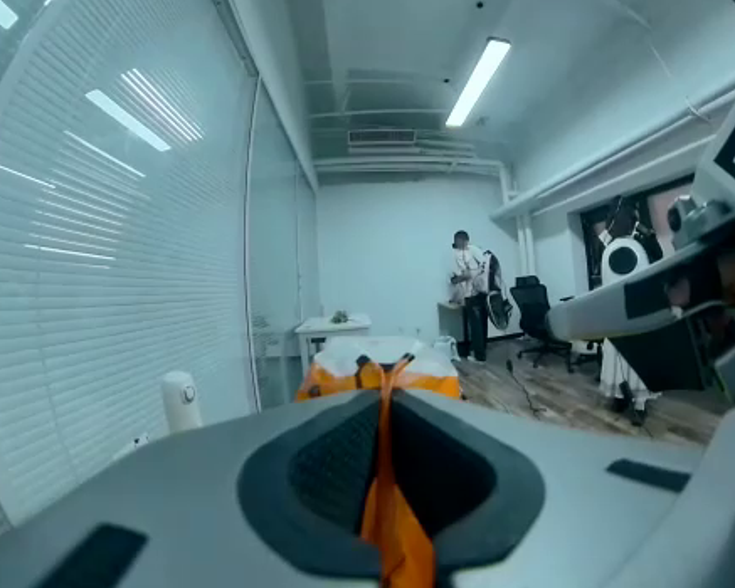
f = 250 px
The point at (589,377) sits 1923 mm from the camera.
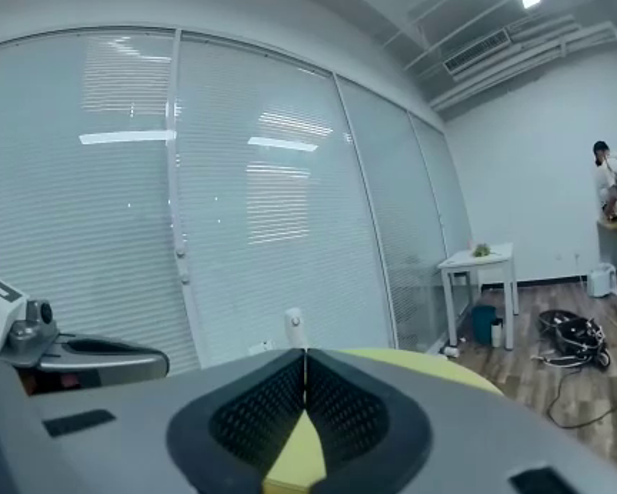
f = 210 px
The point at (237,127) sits 893 mm from the camera.
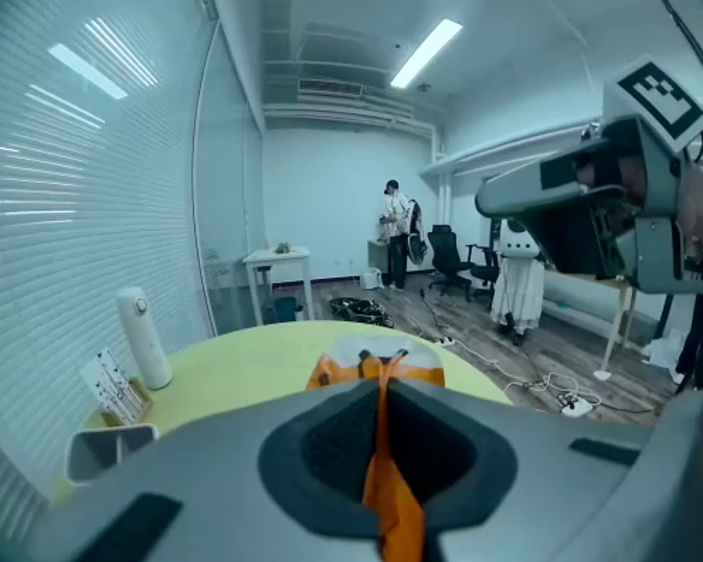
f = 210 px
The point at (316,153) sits 3062 mm from the camera.
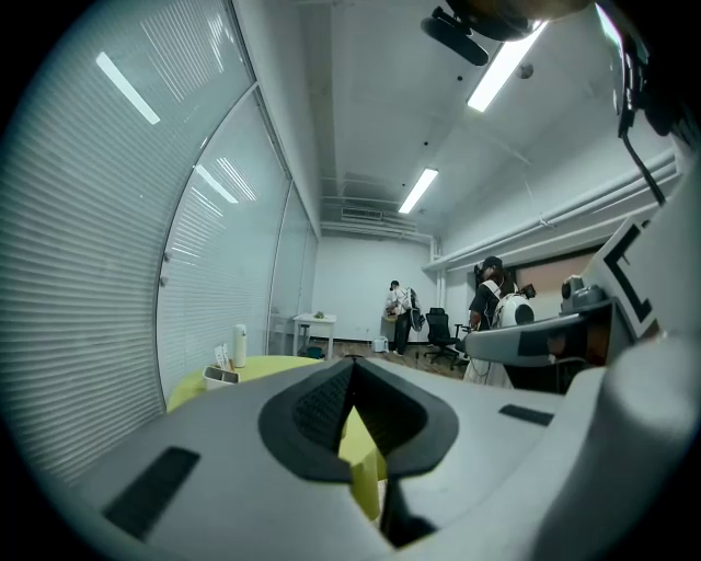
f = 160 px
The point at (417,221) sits 3824 mm from the camera.
